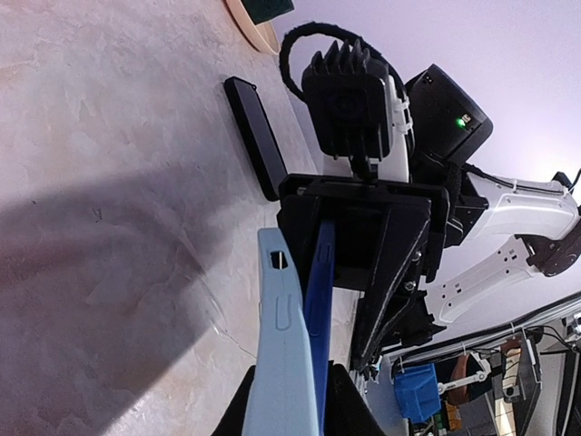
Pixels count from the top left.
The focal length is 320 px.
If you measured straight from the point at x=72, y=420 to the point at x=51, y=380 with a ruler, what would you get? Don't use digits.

two centimetres

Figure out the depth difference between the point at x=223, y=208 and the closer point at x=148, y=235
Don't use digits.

nine centimetres

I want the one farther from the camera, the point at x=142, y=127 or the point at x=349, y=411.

the point at x=142, y=127

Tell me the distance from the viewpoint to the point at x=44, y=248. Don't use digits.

ten centimetres

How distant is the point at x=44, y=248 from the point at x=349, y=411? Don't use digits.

twelve centimetres

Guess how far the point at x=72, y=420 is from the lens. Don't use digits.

nine centimetres

